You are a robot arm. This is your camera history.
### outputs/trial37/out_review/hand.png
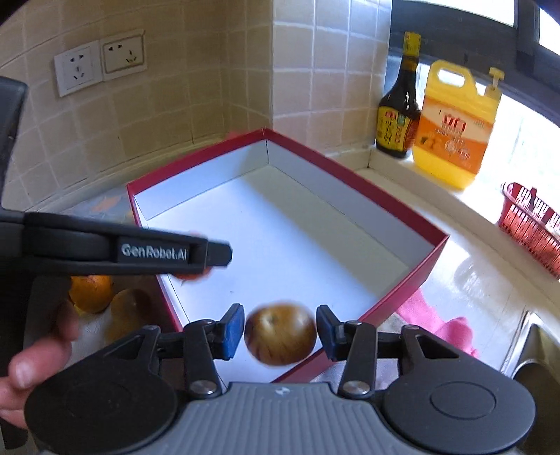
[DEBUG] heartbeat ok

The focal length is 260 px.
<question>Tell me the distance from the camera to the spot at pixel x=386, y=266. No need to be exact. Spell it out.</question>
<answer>twenty-six centimetres</answer>
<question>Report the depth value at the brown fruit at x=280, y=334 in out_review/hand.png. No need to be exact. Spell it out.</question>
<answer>twelve centimetres</answer>
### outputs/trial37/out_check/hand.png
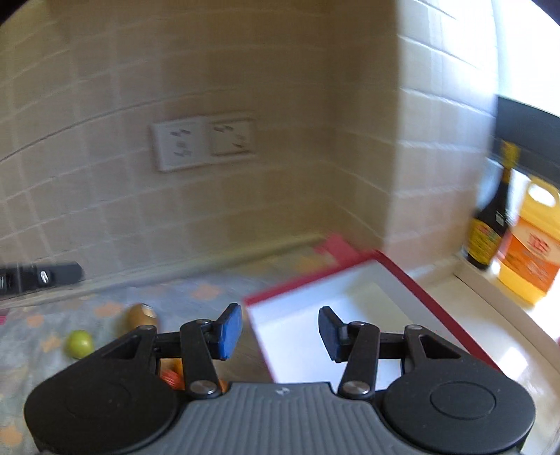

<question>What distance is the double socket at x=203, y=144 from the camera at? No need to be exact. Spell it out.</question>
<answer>forty centimetres</answer>
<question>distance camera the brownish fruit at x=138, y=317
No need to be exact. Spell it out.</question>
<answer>thirty-five centimetres</answer>
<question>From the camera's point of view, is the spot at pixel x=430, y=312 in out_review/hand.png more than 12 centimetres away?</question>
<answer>yep</answer>
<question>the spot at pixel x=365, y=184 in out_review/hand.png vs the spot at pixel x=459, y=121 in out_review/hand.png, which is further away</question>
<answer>the spot at pixel x=459, y=121 in out_review/hand.png</answer>
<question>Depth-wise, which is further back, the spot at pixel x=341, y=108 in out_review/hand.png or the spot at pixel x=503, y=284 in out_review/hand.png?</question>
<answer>the spot at pixel x=341, y=108 in out_review/hand.png</answer>
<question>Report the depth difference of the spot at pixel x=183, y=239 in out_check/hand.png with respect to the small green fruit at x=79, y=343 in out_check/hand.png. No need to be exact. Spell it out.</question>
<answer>eighteen centimetres</answer>
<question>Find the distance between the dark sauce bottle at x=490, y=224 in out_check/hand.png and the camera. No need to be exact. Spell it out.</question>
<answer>thirty-nine centimetres</answer>
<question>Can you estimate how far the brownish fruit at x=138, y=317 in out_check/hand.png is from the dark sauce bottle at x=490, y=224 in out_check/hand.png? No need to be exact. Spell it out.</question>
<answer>sixty-five centimetres</answer>
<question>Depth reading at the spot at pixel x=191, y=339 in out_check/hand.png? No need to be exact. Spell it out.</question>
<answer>eight centimetres</answer>
